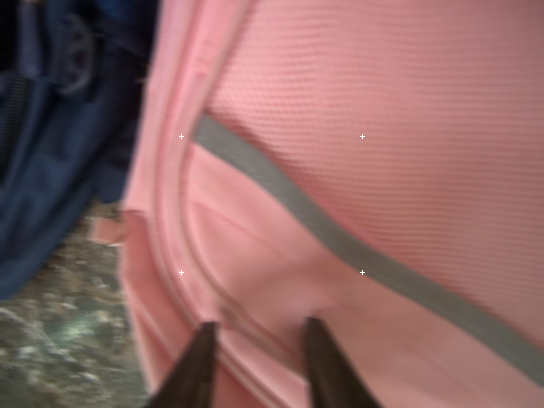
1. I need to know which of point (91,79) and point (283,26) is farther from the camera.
point (91,79)
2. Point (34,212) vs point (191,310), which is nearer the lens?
point (191,310)
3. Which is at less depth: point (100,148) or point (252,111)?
point (252,111)
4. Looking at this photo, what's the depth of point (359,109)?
approximately 7.0 cm
